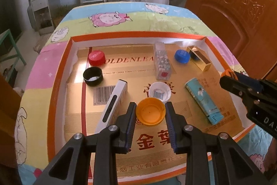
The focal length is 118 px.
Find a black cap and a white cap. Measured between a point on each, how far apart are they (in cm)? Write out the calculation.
Black cap: at (92, 76), depth ≈ 16.2 cm
White cap: at (159, 91), depth ≈ 16.3 cm
Difference across the image ≈ 10.1 cm
Depth difference = 16.3 - 16.2 = 0.1 cm
Straight-line distance = √(difference across the image² + depth difference²) = √(10.1² + 0.1²) = 10.1 cm
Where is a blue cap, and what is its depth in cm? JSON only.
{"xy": [182, 56], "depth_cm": 21.5}
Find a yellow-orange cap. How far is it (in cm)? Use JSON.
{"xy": [150, 110], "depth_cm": 11.8}
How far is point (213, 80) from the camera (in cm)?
20.4
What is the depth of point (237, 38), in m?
0.48
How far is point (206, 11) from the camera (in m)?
0.66
